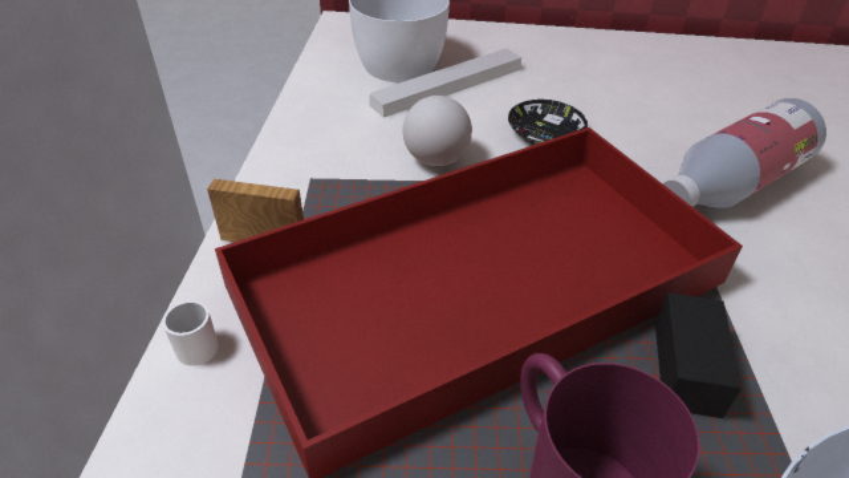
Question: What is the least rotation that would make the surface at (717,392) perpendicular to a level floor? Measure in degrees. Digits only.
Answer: 0

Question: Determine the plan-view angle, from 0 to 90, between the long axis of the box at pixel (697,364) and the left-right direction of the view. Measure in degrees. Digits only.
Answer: 79

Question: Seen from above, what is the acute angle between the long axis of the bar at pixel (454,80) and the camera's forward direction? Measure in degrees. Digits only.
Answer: 54

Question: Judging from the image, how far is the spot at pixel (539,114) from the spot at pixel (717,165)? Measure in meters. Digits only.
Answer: 0.208

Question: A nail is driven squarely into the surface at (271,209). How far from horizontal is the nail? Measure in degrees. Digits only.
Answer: 0

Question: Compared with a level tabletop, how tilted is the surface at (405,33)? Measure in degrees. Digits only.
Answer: 88

